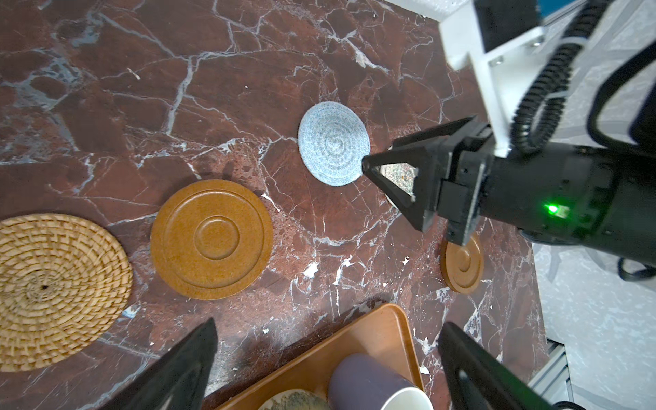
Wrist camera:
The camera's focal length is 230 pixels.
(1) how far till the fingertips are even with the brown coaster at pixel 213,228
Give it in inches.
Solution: 5.3
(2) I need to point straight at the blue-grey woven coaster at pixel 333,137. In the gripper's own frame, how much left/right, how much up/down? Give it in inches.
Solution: 0.5 right, 1.0 up
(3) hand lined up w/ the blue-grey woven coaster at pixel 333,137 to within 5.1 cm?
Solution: yes
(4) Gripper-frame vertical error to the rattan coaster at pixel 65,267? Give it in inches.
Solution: 1.4 down
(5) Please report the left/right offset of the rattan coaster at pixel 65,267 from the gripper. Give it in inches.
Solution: 8.1 left
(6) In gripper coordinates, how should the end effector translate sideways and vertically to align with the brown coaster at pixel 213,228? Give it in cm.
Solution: 11.1 left, 3.5 down
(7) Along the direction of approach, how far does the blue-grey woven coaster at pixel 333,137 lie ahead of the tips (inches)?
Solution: 9.7
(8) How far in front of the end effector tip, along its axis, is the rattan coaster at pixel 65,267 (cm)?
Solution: 8.3
